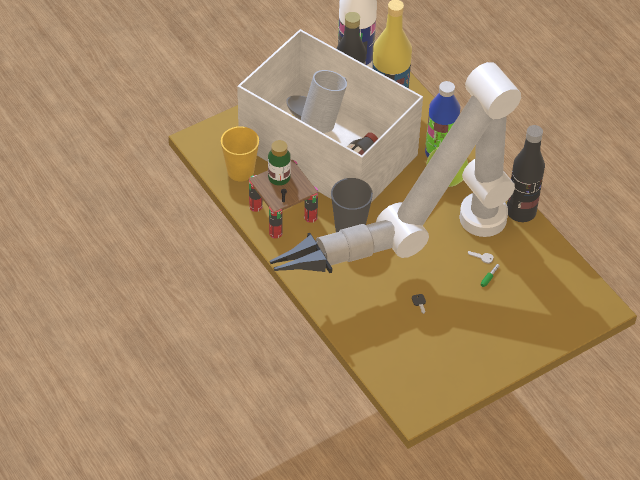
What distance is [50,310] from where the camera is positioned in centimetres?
429.8

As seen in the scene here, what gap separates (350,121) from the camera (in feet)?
11.80

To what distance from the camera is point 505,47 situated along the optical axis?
4.90 metres

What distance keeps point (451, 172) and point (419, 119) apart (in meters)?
0.29

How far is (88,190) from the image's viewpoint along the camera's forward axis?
4.54 metres

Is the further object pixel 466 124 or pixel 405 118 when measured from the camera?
pixel 405 118

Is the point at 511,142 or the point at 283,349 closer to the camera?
the point at 283,349

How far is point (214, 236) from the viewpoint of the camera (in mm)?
4453

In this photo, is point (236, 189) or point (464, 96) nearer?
point (236, 189)

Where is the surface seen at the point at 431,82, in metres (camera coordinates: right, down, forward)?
(0.304, -0.429, 4.806)

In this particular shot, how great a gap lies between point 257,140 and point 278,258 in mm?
343

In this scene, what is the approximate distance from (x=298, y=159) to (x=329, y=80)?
0.17 meters

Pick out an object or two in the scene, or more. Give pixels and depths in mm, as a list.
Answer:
- bottle (441, 116): 3433 mm
- cup (240, 152): 3507 mm

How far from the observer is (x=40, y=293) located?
4329 mm

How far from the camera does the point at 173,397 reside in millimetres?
4146

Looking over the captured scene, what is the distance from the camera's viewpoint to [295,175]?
3401 mm

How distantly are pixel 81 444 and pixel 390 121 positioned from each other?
1123 mm

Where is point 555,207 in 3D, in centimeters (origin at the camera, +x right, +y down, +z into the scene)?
(60.5, -8.4, 453.5)
